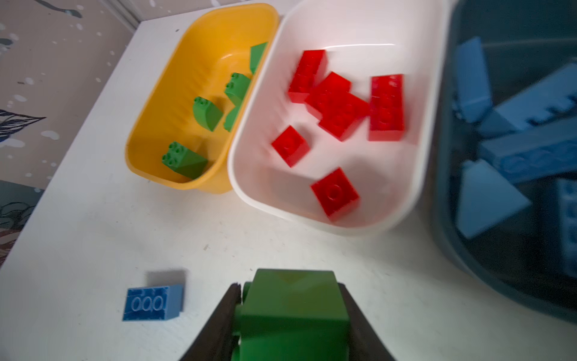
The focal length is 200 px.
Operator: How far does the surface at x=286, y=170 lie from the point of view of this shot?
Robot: It's about 24.5 cm away.
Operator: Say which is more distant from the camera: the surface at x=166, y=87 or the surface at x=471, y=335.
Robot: Probably the surface at x=166, y=87.
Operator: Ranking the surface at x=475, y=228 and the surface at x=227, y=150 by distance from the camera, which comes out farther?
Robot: I think the surface at x=227, y=150.
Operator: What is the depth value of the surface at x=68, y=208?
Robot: It's about 36.8 cm away.
